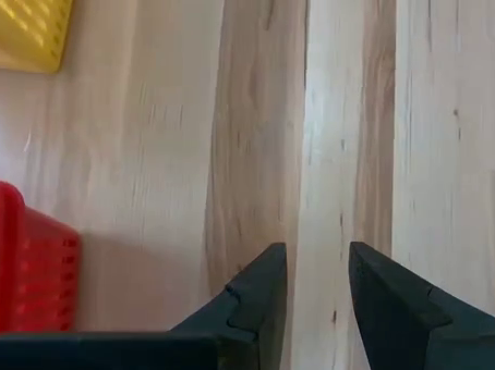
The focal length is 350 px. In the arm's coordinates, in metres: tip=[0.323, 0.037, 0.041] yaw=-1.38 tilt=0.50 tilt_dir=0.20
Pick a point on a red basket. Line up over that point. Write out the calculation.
Red basket: pixel (7, 249)
Going straight down, the gripper lands at: (312, 258)
Gap right in the image ≈ -0.094 m
Gap up in the image ≈ 0.004 m
Image right, in the arm's axes = (cos(yaw), sin(yaw)) = (cos(-1.38), sin(-1.38)) = (0.190, -0.982)
Image up, in the arm's axes = (-sin(yaw), cos(yaw)) = (0.982, 0.190)
Move = gap right × image right + gap up × image up = -0.094 × (0.190, -0.982) + 0.004 × (0.982, 0.190) = (-0.014, 0.093) m
Target = tip + move = (0.323, 0.037) + (-0.014, 0.093) = (0.309, 0.130) m
Length of the move = √((-0.014)² + 0.093²) = 0.094 m
Lined up already (within 0.02 m)? 0.094 ≥ 0.02, so no
